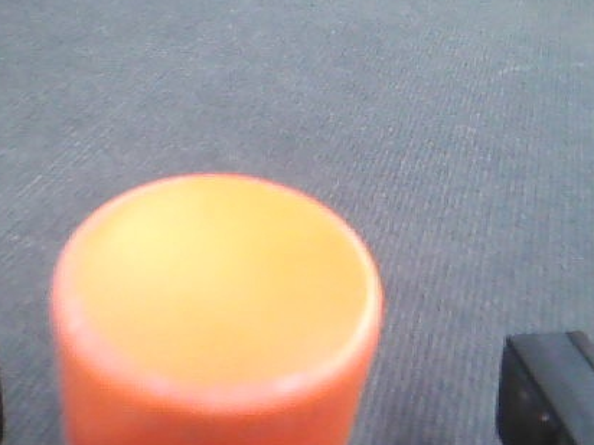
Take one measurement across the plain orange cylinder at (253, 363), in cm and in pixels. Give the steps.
Real size ≈ 3.5 cm
Opposite edges: (59, 363), (369, 363)
Size in pixels = 369 - 59 = 310 px
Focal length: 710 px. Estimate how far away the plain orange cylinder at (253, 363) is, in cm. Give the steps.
Depth = focal length · real size / size in pixels = 710 · 3.5 / 310 = 8.0 cm
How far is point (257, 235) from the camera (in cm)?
9.0
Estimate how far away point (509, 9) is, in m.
0.344
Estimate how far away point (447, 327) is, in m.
0.178
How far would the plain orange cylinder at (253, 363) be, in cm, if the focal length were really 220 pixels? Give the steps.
Depth = focal length · real size / size in pixels = 220 · 3.5 / 310 = 2.5 cm
